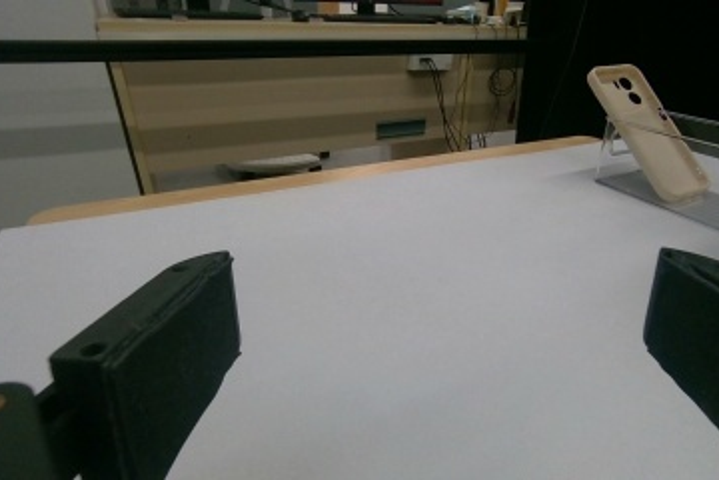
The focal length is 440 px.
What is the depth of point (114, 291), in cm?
28.5
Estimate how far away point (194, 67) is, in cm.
125.6
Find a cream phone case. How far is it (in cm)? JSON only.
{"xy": [674, 171], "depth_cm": 44.8}
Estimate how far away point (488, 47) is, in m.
1.30
